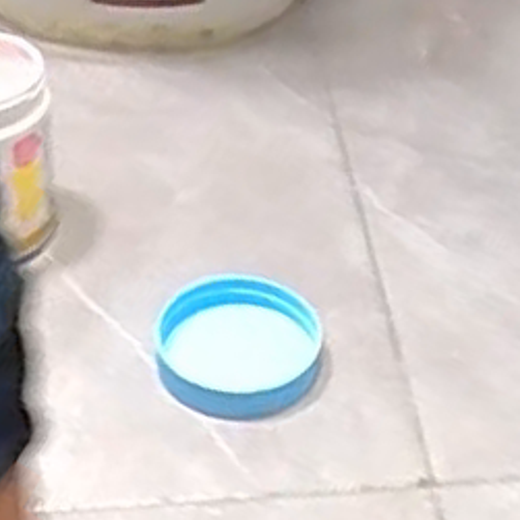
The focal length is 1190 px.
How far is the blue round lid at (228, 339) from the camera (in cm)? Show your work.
Edge pixels: (154, 347), (323, 347)
Real span ≈ 9.8 cm
Apparent span = 323 − 154 = 169 px
Distance from the camera = focal length × real span ÷ apparent span = 1190 × 9.8 ÷ 169 = 69.0 cm
